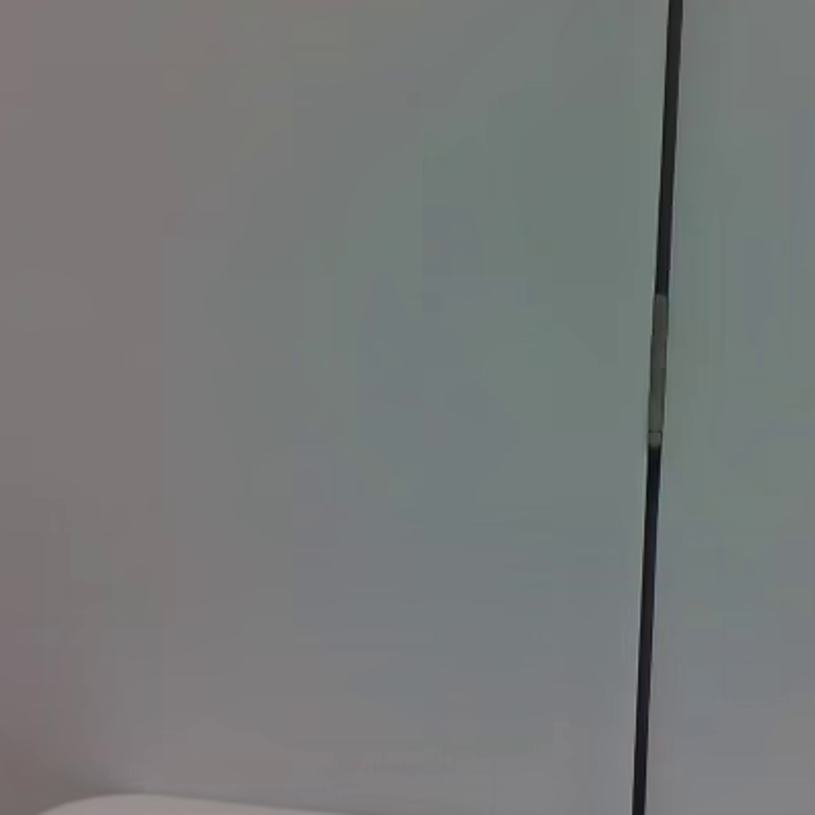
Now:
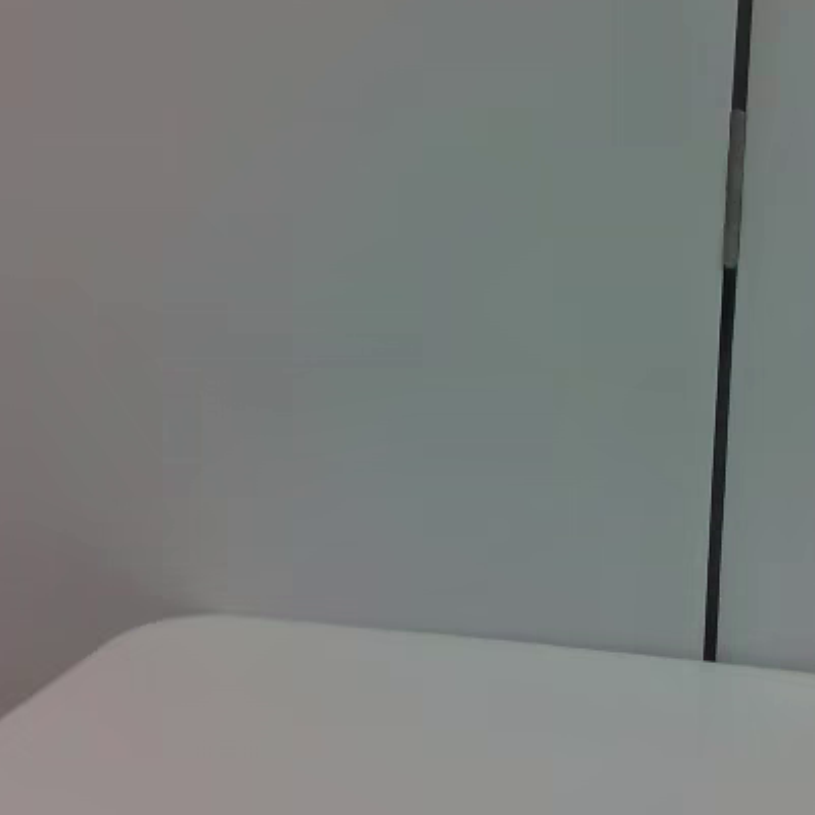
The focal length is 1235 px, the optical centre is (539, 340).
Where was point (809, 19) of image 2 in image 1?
[726, 214]
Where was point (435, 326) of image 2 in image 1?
[368, 496]
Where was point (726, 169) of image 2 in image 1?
[650, 350]
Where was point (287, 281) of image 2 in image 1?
[223, 450]
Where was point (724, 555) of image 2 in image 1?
[650, 728]
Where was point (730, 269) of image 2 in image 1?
[655, 449]
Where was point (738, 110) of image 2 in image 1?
[661, 296]
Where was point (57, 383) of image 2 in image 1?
out of view
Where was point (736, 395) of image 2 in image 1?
[661, 567]
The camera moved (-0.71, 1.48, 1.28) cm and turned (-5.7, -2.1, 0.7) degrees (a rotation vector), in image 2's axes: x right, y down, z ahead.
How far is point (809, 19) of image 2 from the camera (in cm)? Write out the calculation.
In image 1: (726, 214)
Lens distortion: small
Corrected for the turn = (726, 214) rotated by (5.7, 2.1, -0.7) degrees = (774, 84)
Shift in y = 84 - 19 = 65 px
Pixels from centre = 84 - 340 = -256 px
Depth = (focal length × move down - pixels from centre × move ahead) / shift = (1235 × 1.48 - (-256) × 1.28) / 65 = (1827.8 - (-327.68)) / 65 = 2155.48 / 65 = 33.2 cm
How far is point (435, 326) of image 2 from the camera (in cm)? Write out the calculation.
In image 1: (368, 496)
Lens distortion: small
Corrected for the turn = (368, 496) rotated by (5.7, 2.1, -0.7) degrees = (416, 374)
Shift in y = 374 - 326 = 48 px
Pixels from centre = 374 - 340 = 34 px
Depth = (focal length × move down - pixels from centre × move ahead) / shift = (1235 × 1.48 - 34 × 1.28) / 48 = (1827.8 - 43.52) / 48 = 1784.28 / 48 = 37.2 cm
